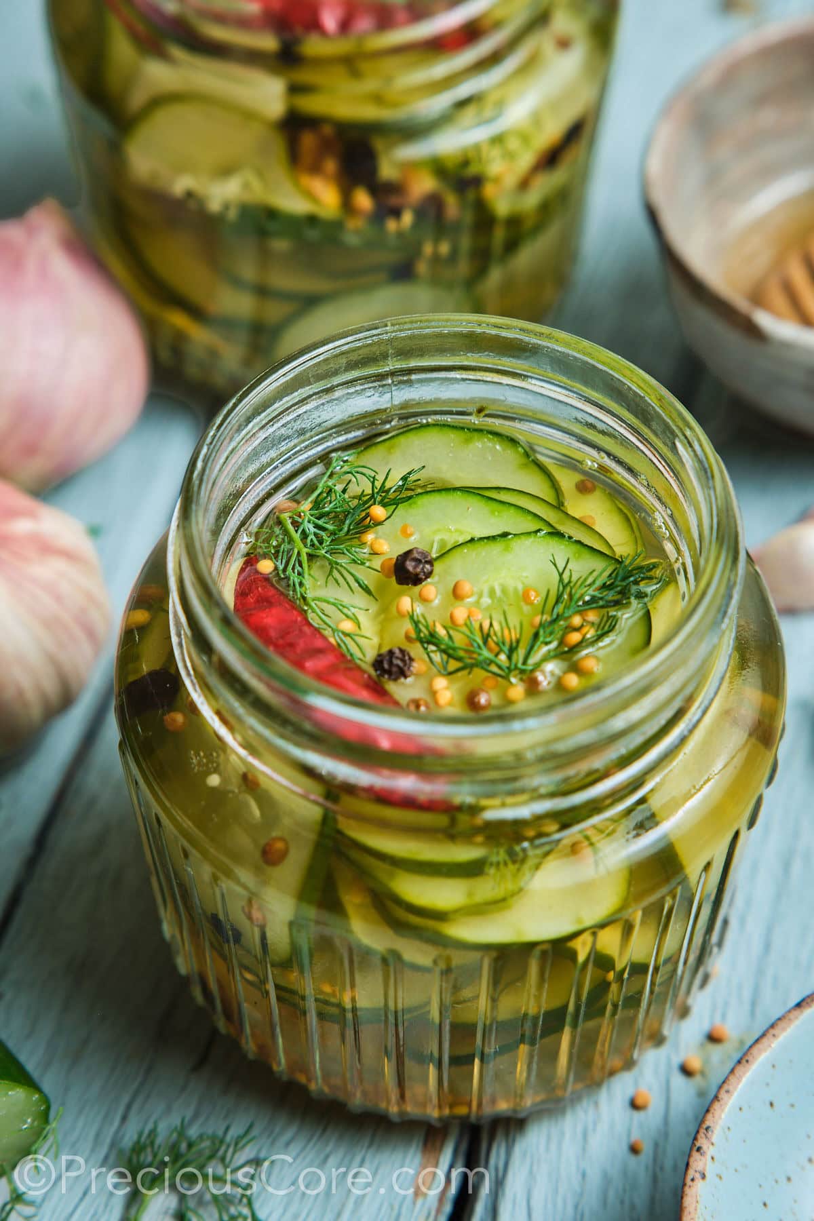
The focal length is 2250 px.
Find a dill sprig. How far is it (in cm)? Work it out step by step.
Location: (554, 621)
Edges: (430, 662), (662, 576)
Size in pixels = sqrt((662 - 430)^2 + (662 - 576)^2) = 247 px
Real size: about 3.4 cm
Distance from the camera = focal length * real size / size in pixels = 2250 * 3.4 / 247 = 31.0 cm
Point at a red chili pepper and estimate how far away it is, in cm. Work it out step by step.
Location: (327, 671)
Edges: (242, 566), (435, 807)
Size in pixels = sqrt((435 - 242)^2 + (807 - 566)^2) = 309 px
Real size: about 4.2 cm
Distance from the camera = focal length * real size / size in pixels = 2250 * 4.2 / 309 = 30.6 cm
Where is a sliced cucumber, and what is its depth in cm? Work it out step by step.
Location: (508, 598)
Edges: (386, 608), (644, 608)
Size in pixels = 644 - 386 = 258 px
Real size: about 3.6 cm
Distance from the camera = focal length * real size / size in pixels = 2250 * 3.6 / 258 = 31.4 cm
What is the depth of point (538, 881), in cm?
29.6
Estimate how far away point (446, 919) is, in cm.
29.3
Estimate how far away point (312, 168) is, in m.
0.386
